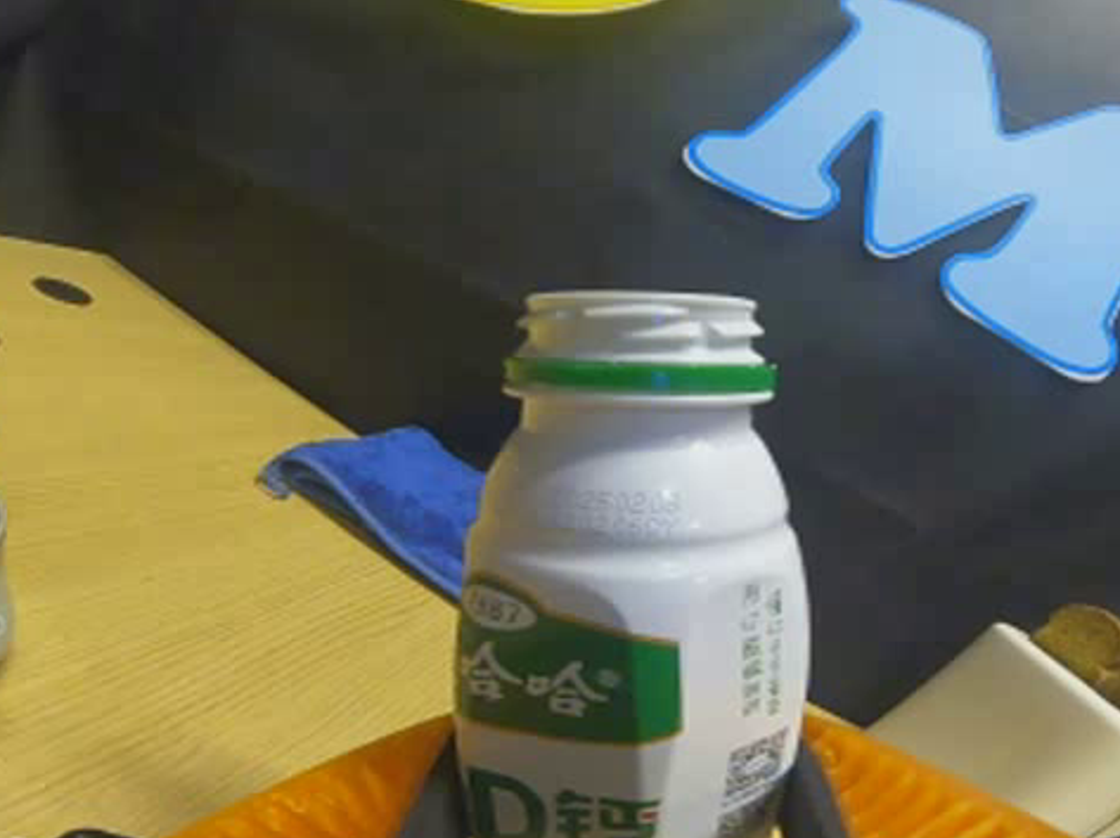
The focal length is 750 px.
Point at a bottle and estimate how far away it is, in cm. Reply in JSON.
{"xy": [628, 630], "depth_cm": 9.6}
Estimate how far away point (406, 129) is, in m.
0.550
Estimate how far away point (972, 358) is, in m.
0.488
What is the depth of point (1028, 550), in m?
0.499
